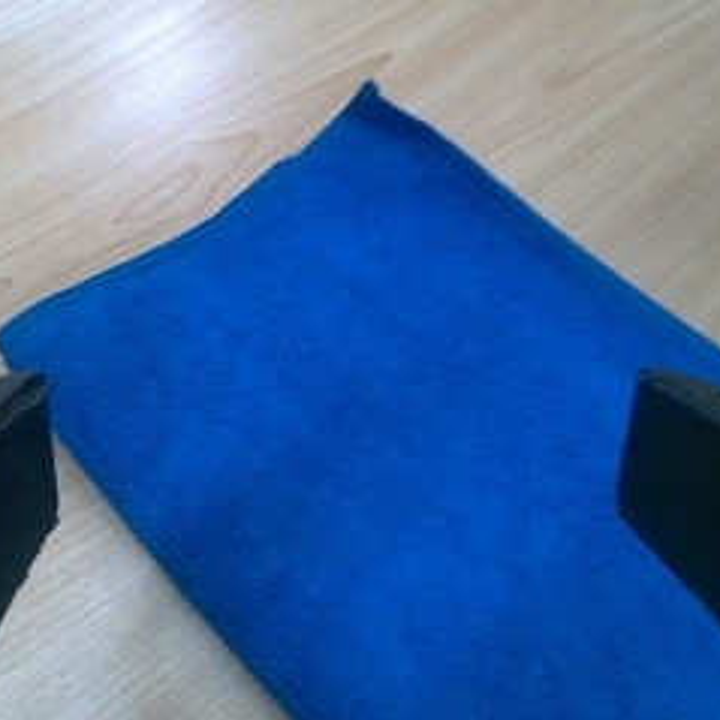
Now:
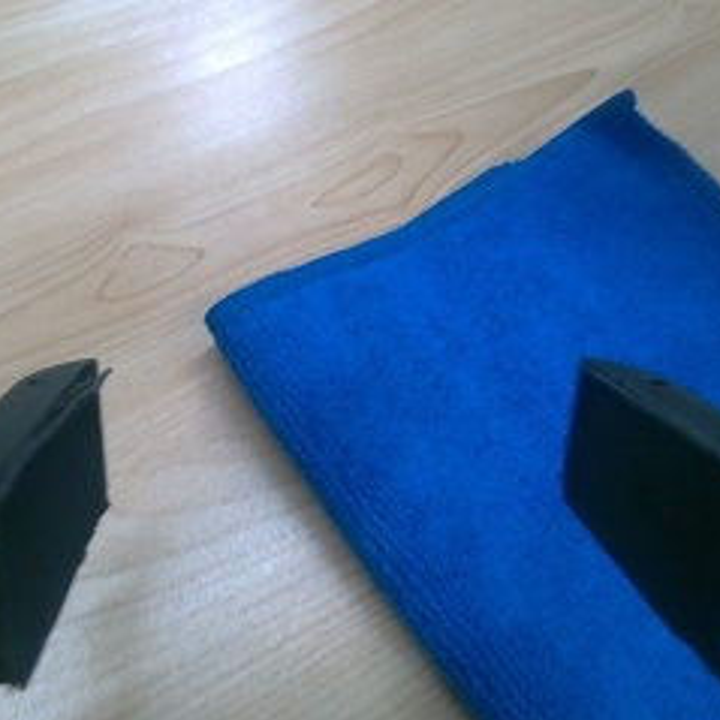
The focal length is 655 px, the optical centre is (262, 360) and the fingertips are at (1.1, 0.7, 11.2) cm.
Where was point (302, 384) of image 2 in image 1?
[74, 391]
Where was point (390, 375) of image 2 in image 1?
[166, 370]
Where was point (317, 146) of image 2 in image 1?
[121, 165]
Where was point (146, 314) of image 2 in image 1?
out of view
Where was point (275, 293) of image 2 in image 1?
[52, 312]
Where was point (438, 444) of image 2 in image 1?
[211, 426]
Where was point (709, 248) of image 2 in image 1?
[473, 213]
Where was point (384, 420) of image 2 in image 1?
[157, 412]
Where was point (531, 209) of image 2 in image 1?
[310, 197]
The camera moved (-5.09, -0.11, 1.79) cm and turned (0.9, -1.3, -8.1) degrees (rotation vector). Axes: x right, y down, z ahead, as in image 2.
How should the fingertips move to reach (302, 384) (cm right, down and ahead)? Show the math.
Match in image 1: (74, 391)
Lens distortion: small
Without the rotation = (74, 391) rotated by (-0.9, 1.3, 8.1) degrees = (87, 375)
Disparity in x = 87 - 302 = -215 px
Pixels from centre = 87 - 262 = -175 px
Depth = (focal length · move right - pixels from centre · move ahead) / disparity = (655 · (-5.09) - (-175) · 1.79) / (-215) = (-3333.95 - (-313.25)) / (-215) = -3020.7 / (-215) = 14.0 cm
Right of the camera = (x - centre x) · depth / focal length = (302 - 262) · 14.0 / 655 = 0.9 cm
Down from the camera = (y - centre y) · depth / focal length = (384 - 360) · 14.0 / 655 = 0.5 cm
Offset = (right, down, depth) - fingertips = (0.9, 0.5, 14.0) - (1.1, 0.7, 11.2) = (-0.2, -0.2, 2.8) cm
Between the fingers? no
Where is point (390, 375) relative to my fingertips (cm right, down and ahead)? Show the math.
Match in image 1: (166, 370)
Lens distortion: small
Without the rotation = (166, 370) rotated by (-0.9, 1.3, 8.1) degrees = (180, 368)
Disparity in x = 180 - 390 = -210 px
Pixels from centre = 180 - 262 = -82 px
Depth = (focal length · move right - pixels from centre · move ahead) / disparity = (655 · (-5.09) - (-82) · 1.79) / (-210) = (-3333.95 - (-146.78)) / (-210) = -3187.17 / (-210) = 15.2 cm
Right of the camera = (x - centre x) · depth / focal length = (390 - 262) · 15.2 / 655 = 3.0 cm
Down from the camera = (y - centre y) · depth / focal length = (375 - 360) · 15.2 / 655 = 0.3 cm
Offset = (right, down, depth) - fingertips = (3.0, 0.3, 15.2) - (1.1, 0.7, 11.2) = (1.9, -0.4, 4.0) cm
Between the fingers? no
